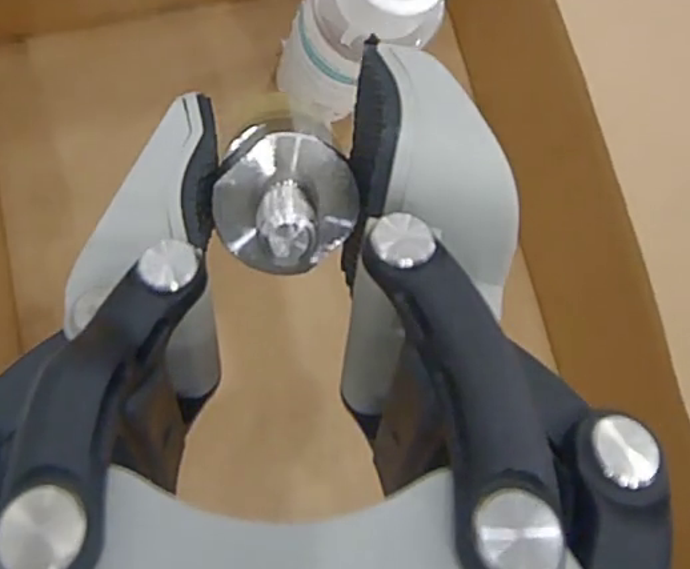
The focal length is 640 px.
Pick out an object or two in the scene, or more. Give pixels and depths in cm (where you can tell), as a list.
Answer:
- little silver fitting [283,207]
- white spray bottle [366,5]: 15.5 cm

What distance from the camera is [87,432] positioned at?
72 mm

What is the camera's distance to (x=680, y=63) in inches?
9.91

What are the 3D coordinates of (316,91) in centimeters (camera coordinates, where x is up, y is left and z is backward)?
(6.7, 1.2, -21.9)

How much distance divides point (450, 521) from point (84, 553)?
3.4 centimetres

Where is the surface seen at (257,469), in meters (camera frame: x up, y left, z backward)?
(-0.068, 0.035, -0.265)

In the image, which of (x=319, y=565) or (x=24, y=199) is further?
(x=24, y=199)

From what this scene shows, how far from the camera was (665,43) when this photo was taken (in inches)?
9.75

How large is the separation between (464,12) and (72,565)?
258mm

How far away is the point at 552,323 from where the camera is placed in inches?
11.12

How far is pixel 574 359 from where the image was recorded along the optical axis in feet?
0.91

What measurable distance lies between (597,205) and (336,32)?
11.9cm

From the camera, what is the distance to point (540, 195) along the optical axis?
263mm

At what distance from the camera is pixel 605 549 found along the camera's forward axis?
0.241 ft

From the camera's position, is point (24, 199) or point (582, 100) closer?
point (582, 100)

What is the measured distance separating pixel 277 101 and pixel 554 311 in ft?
0.47

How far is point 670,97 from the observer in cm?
24.4
